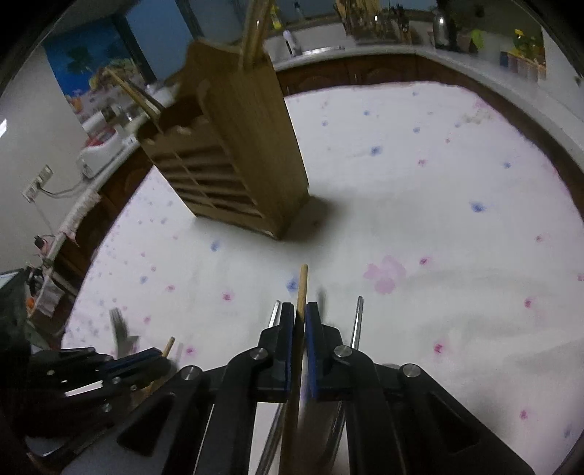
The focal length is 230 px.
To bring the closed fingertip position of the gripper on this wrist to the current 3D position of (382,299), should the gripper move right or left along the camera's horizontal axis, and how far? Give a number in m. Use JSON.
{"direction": "right", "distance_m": 0.055}

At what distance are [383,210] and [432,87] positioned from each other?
38.0 cm

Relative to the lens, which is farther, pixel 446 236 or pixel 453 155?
pixel 453 155

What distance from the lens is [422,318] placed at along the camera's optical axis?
121mm

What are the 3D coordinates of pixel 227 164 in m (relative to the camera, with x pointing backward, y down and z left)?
(-0.141, -0.059, 0.047)

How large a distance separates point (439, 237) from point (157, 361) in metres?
0.238

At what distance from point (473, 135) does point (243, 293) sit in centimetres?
34.4

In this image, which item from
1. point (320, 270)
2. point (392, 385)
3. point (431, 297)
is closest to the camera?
point (392, 385)

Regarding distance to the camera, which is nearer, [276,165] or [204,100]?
[204,100]

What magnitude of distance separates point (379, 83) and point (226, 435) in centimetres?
127.9

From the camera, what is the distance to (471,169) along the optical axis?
174mm

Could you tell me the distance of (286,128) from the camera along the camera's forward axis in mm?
161

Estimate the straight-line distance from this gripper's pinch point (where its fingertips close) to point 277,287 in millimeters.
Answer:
43

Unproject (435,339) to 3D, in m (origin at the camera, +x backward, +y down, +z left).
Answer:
(-0.110, 0.054, -0.085)

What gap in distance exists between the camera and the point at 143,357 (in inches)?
5.09

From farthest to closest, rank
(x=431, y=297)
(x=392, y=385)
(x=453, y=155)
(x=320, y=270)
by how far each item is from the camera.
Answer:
(x=453, y=155), (x=320, y=270), (x=431, y=297), (x=392, y=385)

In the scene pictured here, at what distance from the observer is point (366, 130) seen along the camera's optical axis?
0.870 feet

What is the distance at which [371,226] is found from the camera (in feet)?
0.572

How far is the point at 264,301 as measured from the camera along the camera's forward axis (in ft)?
0.538

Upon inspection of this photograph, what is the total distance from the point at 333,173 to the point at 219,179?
12.2 centimetres

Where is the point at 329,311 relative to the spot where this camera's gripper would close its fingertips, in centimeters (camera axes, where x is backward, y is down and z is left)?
(-1.6, 0.4, -2.1)

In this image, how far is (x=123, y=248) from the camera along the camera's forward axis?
0.959ft

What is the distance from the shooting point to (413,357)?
0.110 m

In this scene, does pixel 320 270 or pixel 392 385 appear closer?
pixel 392 385

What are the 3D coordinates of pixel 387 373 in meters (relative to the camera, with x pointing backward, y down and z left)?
(-0.071, 0.046, -0.034)

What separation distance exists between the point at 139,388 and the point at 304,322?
13.4 cm

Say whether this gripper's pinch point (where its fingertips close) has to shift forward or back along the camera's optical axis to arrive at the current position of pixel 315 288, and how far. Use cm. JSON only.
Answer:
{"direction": "forward", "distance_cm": 2.9}
